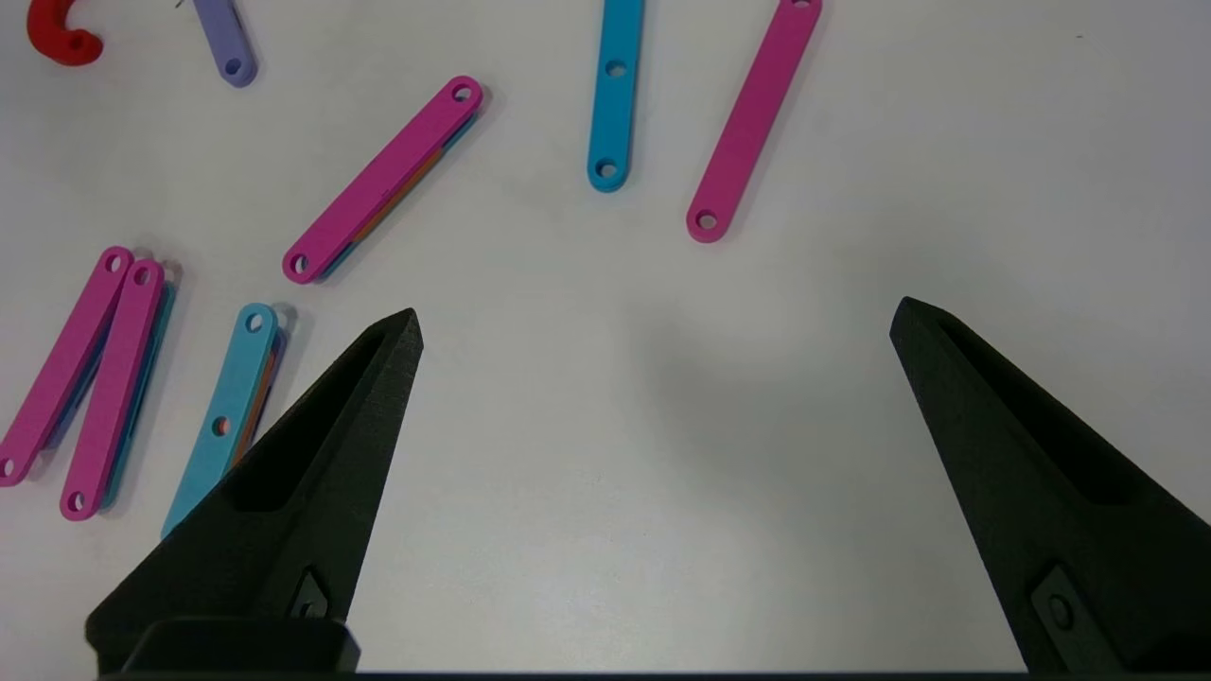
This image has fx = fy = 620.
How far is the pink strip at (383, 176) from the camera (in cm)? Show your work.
Actual size ≈ 12.9 cm
Edges: (288, 278), (475, 81)
Size in the image = √((475 − 288)² + (278 − 81)²) = 272 px
Depth = focal length × actual size / size in the image = 620 × 12.9 / 272 = 29.4 cm
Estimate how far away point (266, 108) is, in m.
0.327
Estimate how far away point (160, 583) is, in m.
0.068
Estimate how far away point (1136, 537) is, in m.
0.069
